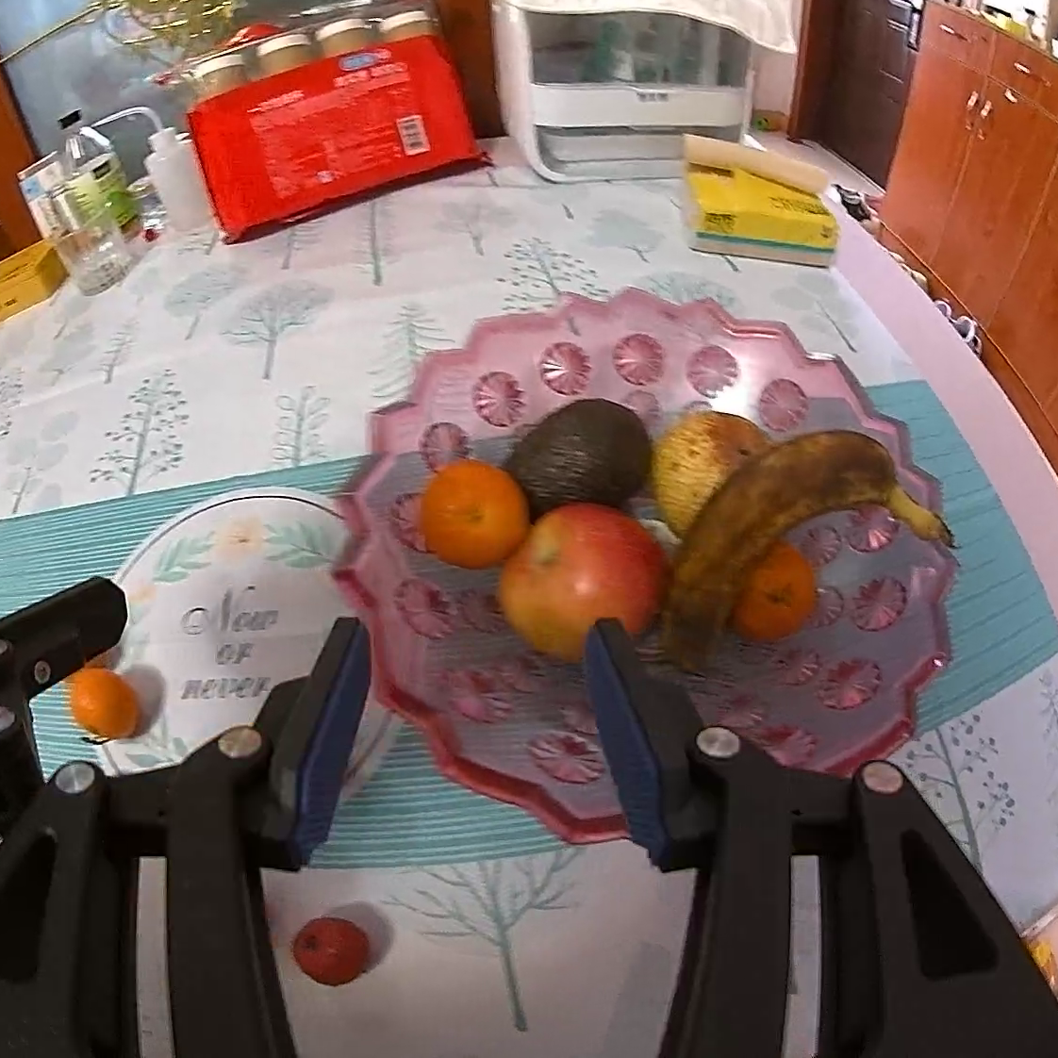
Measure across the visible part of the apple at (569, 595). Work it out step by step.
Real size ≈ 6.6 cm
Edges: (525, 641), (640, 525)
Size in pixels = √((640 - 525)² + (641 - 525)²) = 163 px
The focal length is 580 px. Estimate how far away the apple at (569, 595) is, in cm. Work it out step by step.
Depth = focal length × real size / size in pixels = 580 × 6.6 / 163 = 23.5 cm
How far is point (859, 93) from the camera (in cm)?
192.2
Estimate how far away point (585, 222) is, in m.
0.487
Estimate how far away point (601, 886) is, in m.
0.194
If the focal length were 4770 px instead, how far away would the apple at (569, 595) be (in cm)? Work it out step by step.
Depth = focal length × real size / size in pixels = 4770 × 6.6 / 163 = 193.1 cm
